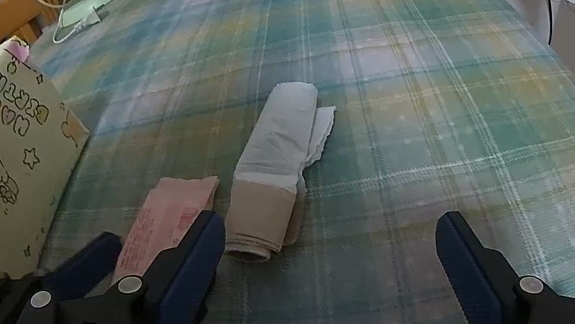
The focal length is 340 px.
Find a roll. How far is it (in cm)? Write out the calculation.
Position in the image: (279, 156)
Edges: (238, 159), (303, 180)
Span in pixels = √((303 − 238)² + (180 − 159)²) = 68 px
Physical span ≈ 3.1 cm
Depth = focal length × physical span / span in pixels = 340 × 3.1 / 68 = 15.5 cm
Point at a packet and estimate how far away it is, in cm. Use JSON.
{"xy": [174, 212], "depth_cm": 14.4}
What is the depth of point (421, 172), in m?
0.151
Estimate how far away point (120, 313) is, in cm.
5.6
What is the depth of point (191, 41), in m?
0.274
